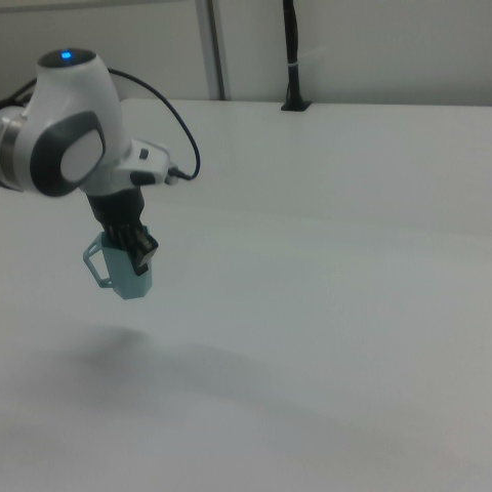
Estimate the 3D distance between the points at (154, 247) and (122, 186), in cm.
11.8
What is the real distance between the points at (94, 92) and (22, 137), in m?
0.10
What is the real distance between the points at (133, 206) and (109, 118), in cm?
14.2
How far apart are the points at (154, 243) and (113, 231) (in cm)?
7.6
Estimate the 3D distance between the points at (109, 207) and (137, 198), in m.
0.04
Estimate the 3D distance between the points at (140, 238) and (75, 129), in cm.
21.8
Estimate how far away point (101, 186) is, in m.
0.81
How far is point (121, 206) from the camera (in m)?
0.84
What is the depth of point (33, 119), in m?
0.69
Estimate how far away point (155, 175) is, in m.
0.80
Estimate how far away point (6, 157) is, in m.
0.69
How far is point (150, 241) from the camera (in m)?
0.88
